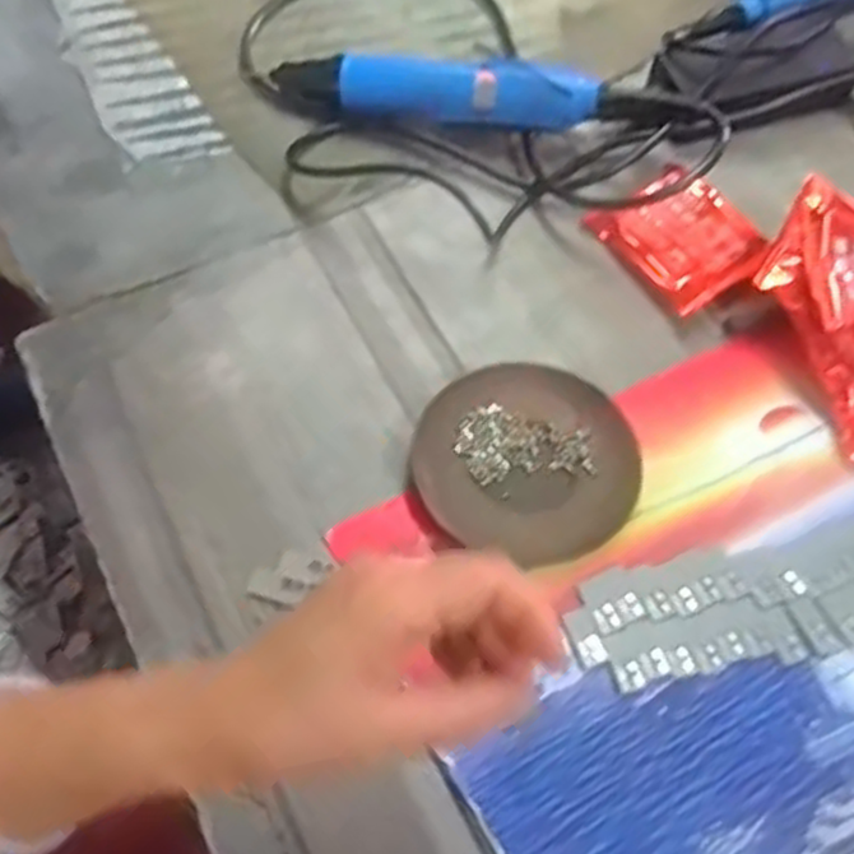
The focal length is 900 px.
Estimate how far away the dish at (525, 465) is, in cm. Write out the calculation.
Edges: (408, 465), (642, 465)
Physical size ≈ 12.5 cm
Size in pixels = 642 - 408 = 234 px
Depth = focal length × physical size / size in pixels = 900 × 12.5 / 234 = 48.1 cm
